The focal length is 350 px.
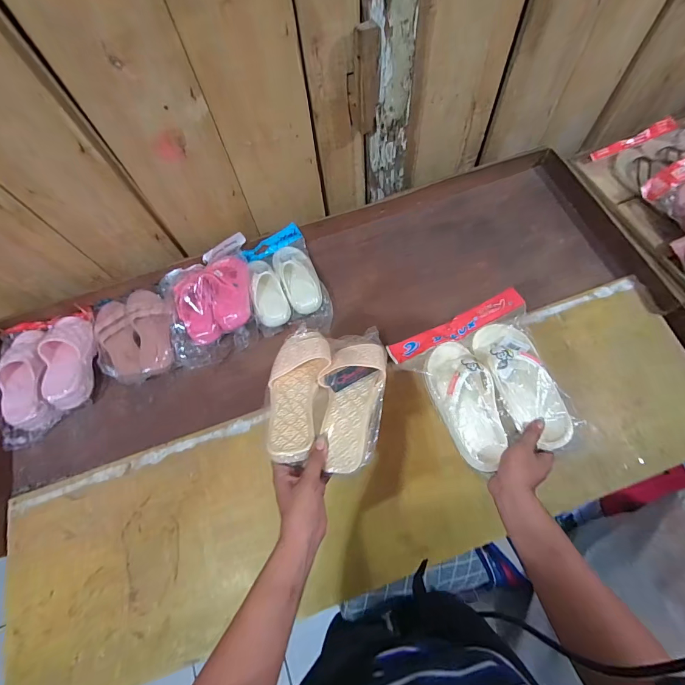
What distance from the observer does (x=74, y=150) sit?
2.142 ft

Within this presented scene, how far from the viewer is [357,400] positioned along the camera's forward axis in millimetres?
507

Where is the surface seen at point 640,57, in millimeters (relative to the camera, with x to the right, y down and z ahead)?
(764, -730, 903)

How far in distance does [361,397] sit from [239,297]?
0.431 meters

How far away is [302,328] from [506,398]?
35.4 centimetres

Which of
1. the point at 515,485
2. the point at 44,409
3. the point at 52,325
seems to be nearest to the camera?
the point at 515,485

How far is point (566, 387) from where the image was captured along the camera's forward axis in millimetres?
776

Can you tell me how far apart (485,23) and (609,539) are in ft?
3.499

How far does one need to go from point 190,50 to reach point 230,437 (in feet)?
2.329

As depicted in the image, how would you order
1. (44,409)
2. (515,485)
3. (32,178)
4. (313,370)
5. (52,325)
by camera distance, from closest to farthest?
(515,485)
(313,370)
(32,178)
(44,409)
(52,325)

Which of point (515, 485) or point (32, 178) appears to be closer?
point (515, 485)

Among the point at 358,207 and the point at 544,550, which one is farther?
the point at 358,207

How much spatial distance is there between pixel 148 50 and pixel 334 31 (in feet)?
1.034

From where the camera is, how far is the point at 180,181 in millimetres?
767

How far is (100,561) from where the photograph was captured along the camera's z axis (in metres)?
0.681

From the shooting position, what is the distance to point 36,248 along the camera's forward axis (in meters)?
0.788

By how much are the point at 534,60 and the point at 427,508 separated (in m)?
1.019

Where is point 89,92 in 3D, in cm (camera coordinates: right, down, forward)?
(-42.2, -41.6, 58.8)

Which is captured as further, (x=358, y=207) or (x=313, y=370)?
(x=358, y=207)

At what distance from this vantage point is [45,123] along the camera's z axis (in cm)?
60.3

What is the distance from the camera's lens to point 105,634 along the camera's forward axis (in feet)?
2.094

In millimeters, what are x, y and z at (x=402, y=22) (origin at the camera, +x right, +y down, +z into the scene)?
(105, -558, 616)

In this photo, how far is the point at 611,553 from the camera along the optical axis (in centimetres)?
71.6
